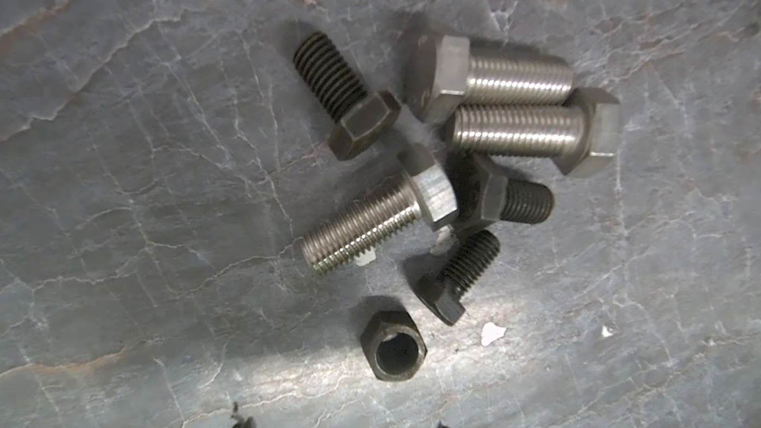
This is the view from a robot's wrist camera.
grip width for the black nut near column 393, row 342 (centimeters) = 1.9
